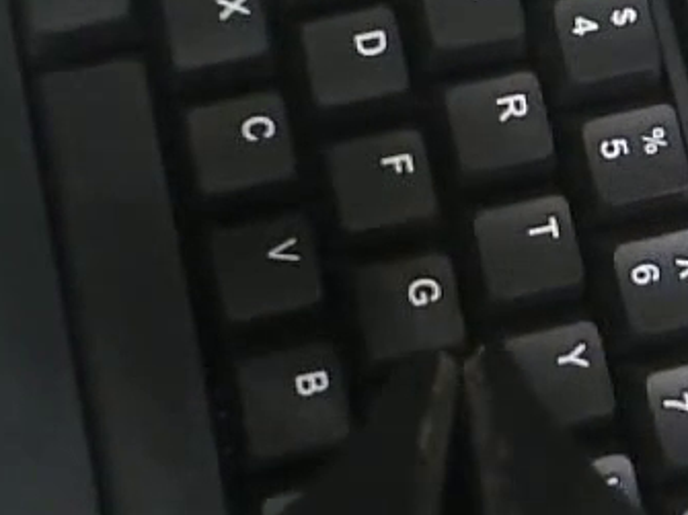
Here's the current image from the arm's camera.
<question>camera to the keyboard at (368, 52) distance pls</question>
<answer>14.9 centimeters</answer>
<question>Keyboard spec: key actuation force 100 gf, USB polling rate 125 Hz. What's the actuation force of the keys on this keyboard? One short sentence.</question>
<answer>The key actuation force is 100 gf.</answer>
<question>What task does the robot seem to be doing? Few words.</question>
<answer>Possibly pressing a keyboard key</answer>
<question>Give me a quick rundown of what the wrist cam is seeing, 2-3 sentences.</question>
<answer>Close-up of a black keyboard with white lettering, turned so the letters read sideways. Keys such as D, F, G, C, V, B, R, T and Y are visible, with part of the number row on the right and a long blank key on the left. Two dark gripper fingers come in from the bottom edge, with their tips close together near the G and Y keys.</answer>
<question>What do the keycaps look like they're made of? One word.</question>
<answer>Plastic</answer>
